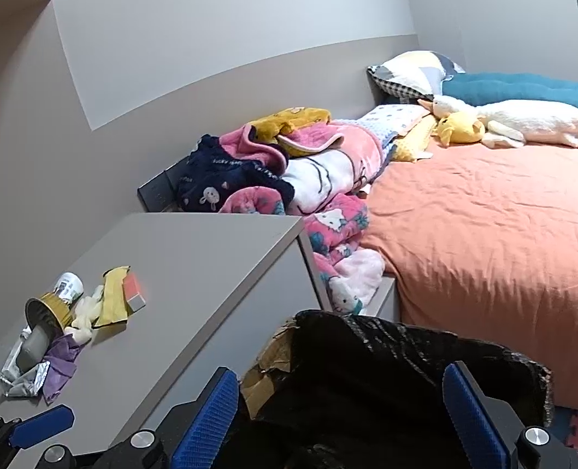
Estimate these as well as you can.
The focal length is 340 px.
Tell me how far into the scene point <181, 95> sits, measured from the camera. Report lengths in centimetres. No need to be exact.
Approx. 80 cm.
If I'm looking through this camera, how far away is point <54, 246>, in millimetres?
Approx. 585 mm.
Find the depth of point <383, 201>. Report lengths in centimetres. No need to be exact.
Approx. 97 cm.
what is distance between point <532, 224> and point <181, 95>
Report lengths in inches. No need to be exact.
Approx. 38 in.
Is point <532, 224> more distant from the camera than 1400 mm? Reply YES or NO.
NO.
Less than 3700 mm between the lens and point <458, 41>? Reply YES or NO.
YES.
